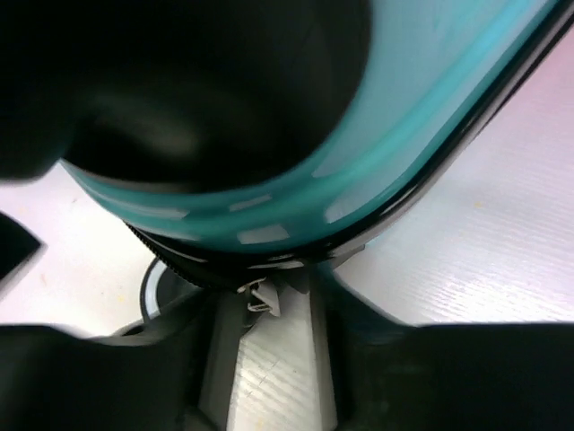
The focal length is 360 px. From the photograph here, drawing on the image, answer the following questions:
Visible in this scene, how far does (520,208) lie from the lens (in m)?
0.191

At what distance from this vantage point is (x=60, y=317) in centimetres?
26.2

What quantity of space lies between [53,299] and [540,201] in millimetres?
334

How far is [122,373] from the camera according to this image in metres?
0.044

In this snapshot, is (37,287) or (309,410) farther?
(37,287)

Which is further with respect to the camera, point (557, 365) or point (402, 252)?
point (402, 252)

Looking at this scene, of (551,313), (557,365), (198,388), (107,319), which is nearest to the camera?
(557,365)

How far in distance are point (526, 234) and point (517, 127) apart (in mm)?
64

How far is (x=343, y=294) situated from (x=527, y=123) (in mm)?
178

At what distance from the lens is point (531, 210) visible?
0.189 meters

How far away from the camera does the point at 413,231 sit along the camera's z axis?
0.205 metres

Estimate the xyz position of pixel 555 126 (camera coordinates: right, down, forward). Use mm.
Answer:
(151, -52, 199)

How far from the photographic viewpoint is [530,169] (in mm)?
196

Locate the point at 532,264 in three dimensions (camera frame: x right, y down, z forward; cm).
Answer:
(12.7, 2.4, 18.2)

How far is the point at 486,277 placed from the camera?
0.614 ft

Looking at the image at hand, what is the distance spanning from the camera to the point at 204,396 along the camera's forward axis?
70 millimetres

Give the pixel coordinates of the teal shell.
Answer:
(430, 100)

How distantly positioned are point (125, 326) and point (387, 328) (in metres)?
0.221
